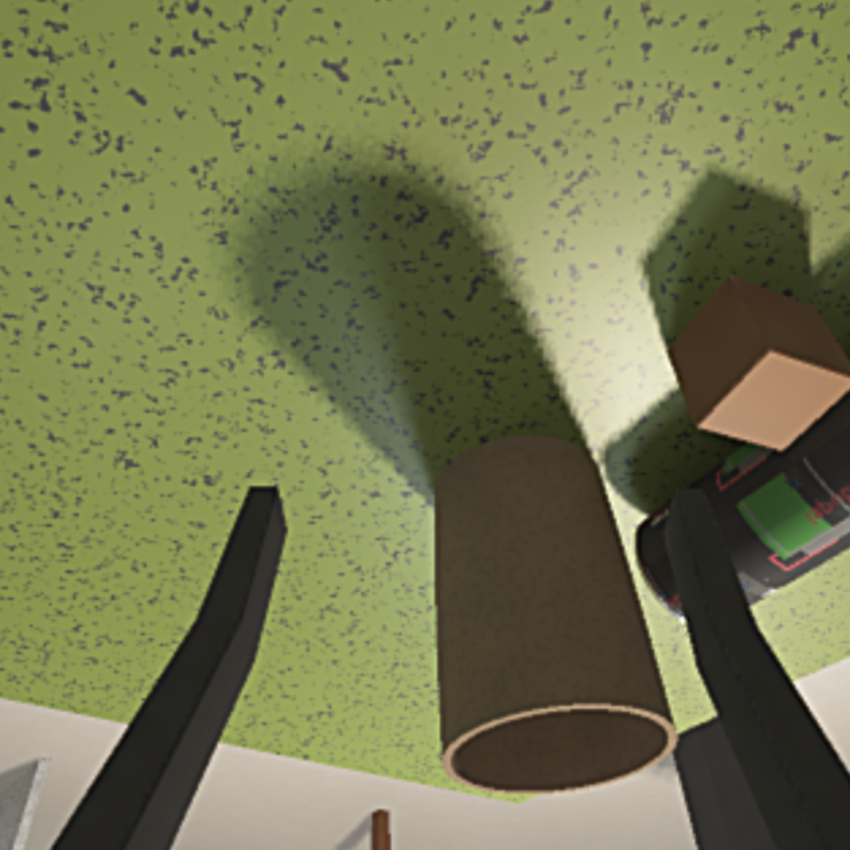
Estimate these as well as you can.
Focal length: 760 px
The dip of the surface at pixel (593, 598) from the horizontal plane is 89°.
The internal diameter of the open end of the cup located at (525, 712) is 73 mm.
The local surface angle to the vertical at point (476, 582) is 1°.
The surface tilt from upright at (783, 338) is 1°.
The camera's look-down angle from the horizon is 42°.
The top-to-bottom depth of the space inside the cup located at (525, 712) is 101 mm.
